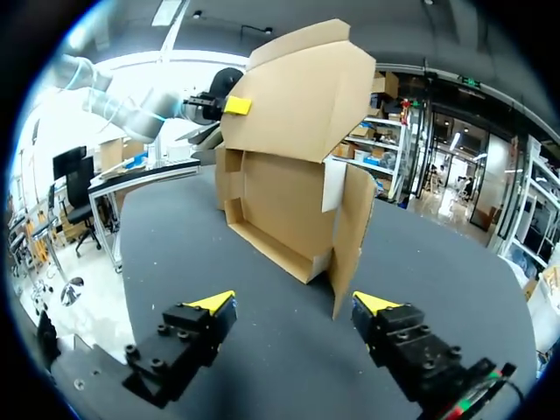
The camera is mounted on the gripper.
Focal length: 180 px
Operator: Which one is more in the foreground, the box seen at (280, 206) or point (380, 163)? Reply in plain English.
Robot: Pretty sure it's the box seen at (280, 206).
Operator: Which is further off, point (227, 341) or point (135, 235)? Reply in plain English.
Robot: Point (135, 235) sits farther back.
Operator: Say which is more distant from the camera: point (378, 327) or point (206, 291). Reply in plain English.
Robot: The farther one is point (206, 291).
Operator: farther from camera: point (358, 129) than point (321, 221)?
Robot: Yes.
